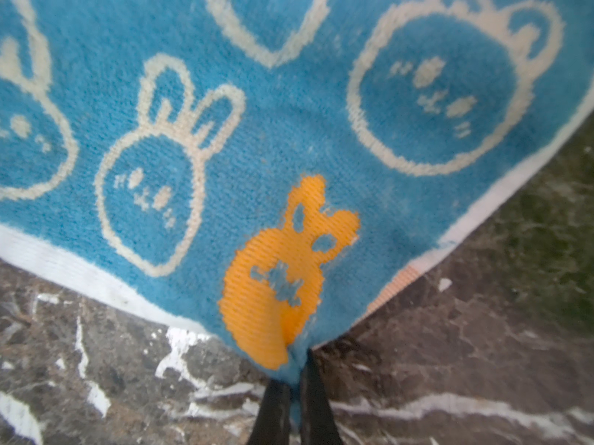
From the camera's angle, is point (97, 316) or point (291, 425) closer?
point (291, 425)

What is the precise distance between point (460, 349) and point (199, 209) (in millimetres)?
107

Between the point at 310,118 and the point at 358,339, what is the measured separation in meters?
0.077

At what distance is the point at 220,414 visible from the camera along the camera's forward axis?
10.2 centimetres

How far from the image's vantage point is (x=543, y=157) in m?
0.084

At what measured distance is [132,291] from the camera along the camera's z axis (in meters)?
0.091

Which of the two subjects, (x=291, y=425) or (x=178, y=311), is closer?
(x=291, y=425)

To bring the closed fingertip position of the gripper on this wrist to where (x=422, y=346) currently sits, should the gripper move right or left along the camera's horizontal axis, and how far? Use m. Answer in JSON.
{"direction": "right", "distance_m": 0.050}

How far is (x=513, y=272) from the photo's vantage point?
91mm

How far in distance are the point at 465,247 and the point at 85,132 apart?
0.133m

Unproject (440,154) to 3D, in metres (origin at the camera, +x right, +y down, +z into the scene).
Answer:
(0.046, -0.021, 0.082)

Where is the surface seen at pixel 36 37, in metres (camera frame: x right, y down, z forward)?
(-0.080, -0.053, 0.075)

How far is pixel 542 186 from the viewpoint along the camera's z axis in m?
0.087

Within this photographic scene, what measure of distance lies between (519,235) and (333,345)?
0.076 m

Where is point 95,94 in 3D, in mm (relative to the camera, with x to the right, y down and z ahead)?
(-63, -38, 77)

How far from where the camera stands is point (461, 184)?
8.4 cm

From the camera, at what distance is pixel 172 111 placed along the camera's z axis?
0.256 ft

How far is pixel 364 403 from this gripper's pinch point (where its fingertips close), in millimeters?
34

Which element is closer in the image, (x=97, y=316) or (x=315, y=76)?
(x=315, y=76)

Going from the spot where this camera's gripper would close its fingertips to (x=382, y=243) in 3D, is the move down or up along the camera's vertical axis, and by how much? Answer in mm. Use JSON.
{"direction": "up", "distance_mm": 44}

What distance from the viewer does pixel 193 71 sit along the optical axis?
0.077m

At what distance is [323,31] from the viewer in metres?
0.075

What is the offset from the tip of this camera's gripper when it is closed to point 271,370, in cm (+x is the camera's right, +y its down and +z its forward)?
(-0.5, -0.7, -1.6)

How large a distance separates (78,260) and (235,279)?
0.197 ft

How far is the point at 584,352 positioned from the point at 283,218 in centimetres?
12.0
